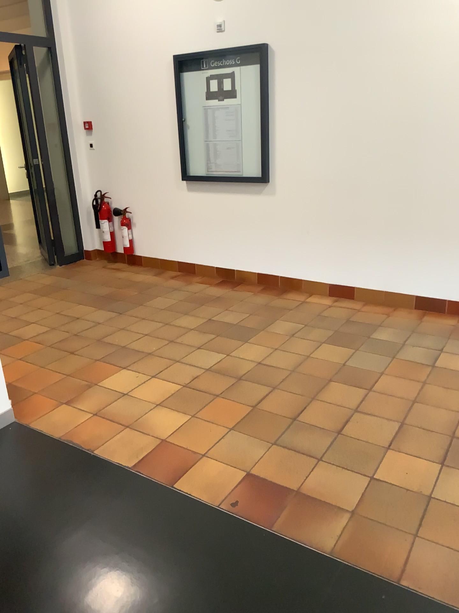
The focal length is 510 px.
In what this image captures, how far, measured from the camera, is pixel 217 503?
2.14 metres

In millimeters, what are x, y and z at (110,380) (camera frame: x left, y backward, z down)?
(746, -3199, 508)

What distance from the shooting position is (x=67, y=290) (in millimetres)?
4906

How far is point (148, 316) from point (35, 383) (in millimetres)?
1240

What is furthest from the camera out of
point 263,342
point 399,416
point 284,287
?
point 284,287

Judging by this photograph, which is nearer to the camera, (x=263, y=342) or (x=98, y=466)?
(x=98, y=466)

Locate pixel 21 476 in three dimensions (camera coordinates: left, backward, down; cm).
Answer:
(95, -233, 81)

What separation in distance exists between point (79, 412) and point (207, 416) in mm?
731

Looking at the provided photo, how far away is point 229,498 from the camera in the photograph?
217 cm

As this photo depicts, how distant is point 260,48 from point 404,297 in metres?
2.43

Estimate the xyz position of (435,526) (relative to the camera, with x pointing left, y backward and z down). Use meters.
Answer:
(-0.81, -1.98, 0.88)

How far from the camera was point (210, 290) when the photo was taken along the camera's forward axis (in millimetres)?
4793

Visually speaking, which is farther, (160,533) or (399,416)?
(399,416)

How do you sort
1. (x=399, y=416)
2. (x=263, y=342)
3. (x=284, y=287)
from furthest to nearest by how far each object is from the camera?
(x=284, y=287) → (x=263, y=342) → (x=399, y=416)

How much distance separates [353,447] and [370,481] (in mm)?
248

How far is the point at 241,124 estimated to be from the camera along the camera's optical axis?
15.0 feet

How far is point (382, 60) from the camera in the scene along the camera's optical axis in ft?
12.5

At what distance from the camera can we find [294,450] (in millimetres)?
2467

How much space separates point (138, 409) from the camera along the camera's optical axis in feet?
9.41

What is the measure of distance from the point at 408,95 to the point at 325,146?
0.74 metres

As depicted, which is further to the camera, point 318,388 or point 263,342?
point 263,342

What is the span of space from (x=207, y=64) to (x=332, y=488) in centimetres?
383

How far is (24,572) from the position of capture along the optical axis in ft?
6.04
